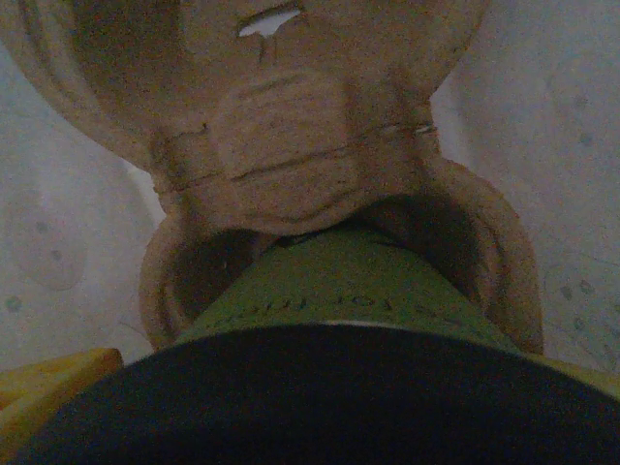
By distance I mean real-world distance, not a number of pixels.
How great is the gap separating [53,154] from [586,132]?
0.188m

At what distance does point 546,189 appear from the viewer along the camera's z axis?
12.7 centimetres

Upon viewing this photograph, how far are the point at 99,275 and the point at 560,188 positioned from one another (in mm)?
176

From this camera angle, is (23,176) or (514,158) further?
(23,176)

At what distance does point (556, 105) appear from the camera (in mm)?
120

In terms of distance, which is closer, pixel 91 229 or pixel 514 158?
pixel 514 158

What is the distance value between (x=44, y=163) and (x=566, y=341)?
0.686ft

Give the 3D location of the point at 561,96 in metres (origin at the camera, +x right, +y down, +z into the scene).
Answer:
(0.080, -0.043, 0.119)

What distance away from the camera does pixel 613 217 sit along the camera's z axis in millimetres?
127

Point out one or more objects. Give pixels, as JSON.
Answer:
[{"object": "takeout coffee", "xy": [340, 281]}]

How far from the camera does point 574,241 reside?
130mm

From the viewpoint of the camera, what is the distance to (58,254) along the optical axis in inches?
6.10

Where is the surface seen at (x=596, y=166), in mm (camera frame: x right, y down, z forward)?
(94, -22, 123)

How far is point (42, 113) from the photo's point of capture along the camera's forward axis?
0.460ft

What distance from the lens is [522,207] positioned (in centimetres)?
12.9

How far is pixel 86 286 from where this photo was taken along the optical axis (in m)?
0.157

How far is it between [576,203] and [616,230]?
1.7cm

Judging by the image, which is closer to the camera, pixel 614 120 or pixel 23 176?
pixel 614 120
